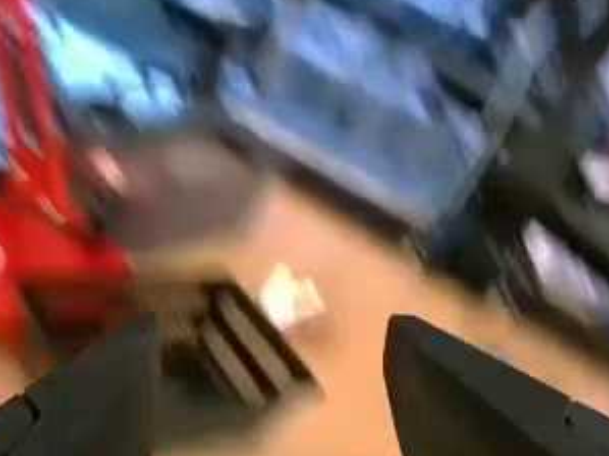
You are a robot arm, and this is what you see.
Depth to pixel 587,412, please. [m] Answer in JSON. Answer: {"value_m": 0.076}
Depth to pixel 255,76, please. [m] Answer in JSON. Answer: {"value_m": 3.215}
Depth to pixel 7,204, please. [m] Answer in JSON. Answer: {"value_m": 0.409}
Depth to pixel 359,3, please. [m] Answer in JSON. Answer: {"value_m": 3.011}
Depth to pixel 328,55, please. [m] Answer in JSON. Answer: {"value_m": 3.121}
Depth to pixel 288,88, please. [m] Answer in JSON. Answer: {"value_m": 3.213}
